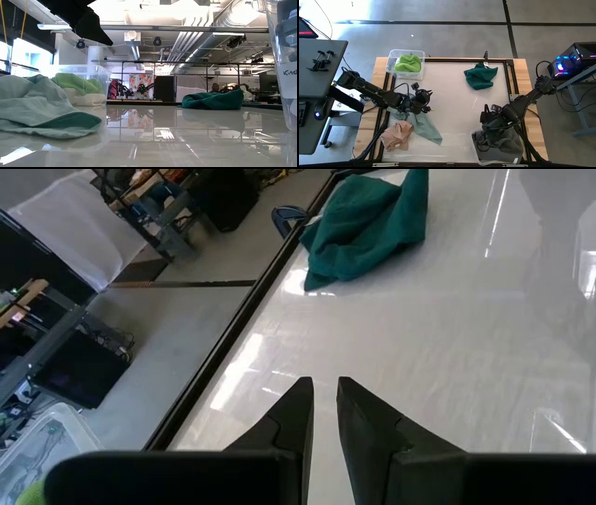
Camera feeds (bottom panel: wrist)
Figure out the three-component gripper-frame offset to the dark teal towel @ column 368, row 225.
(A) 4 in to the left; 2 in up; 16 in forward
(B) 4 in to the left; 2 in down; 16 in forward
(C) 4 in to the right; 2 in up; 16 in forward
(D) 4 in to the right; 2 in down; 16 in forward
(C) 4 in to the right; 2 in up; 16 in forward
